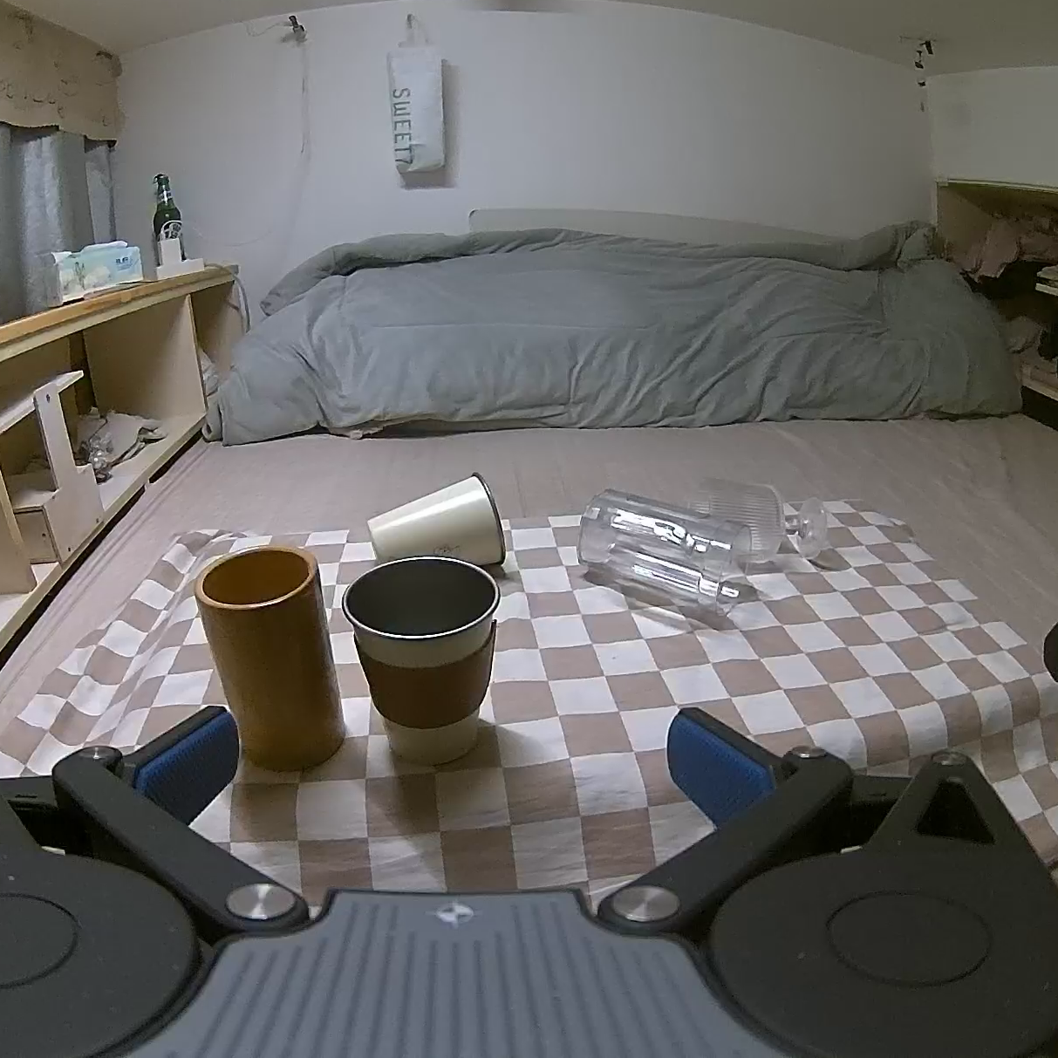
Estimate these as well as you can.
With focus locked on the wooden cup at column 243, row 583, does the bottle at column 166, row 213 sit in front of the focus or behind the focus? Answer: behind the focus
If a second camera were placed far out along the first camera's view direction, facing back at it, which object would it see as closer, the wooden cup or the bottle at column 166, row 213? Answer: the bottle
A hand reaching in from which edge of the photo is less likely to knock the wooden cup, left or right? Answer: right
